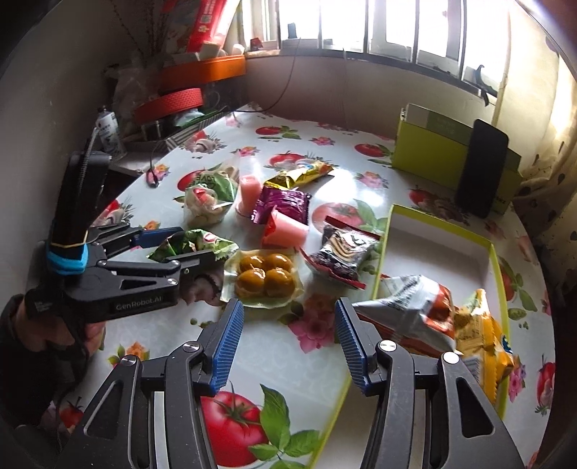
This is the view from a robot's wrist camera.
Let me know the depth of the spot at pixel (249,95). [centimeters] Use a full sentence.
The spot at pixel (249,95) has a depth from the camera of 66.4 centimeters.

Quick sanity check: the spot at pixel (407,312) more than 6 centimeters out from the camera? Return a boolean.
True

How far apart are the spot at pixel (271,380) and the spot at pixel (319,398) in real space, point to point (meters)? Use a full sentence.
distance from the spot at pixel (271,380) to the spot at pixel (319,398) is roughly 0.040 meters

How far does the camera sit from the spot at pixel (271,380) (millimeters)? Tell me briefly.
The spot at pixel (271,380) sits 150 millimeters from the camera.

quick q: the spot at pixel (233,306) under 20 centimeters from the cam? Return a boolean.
True

